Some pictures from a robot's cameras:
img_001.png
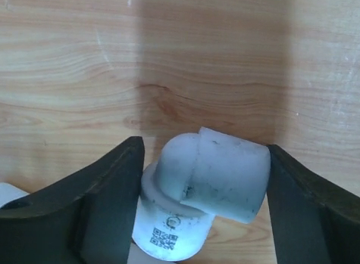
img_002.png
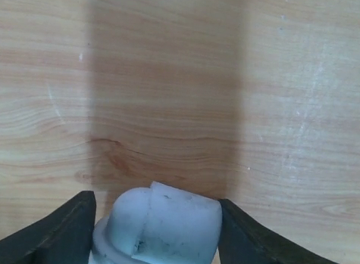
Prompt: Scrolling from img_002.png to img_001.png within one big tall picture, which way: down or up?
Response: down

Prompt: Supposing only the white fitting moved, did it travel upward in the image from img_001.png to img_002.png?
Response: no

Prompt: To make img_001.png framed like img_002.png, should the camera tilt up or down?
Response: up

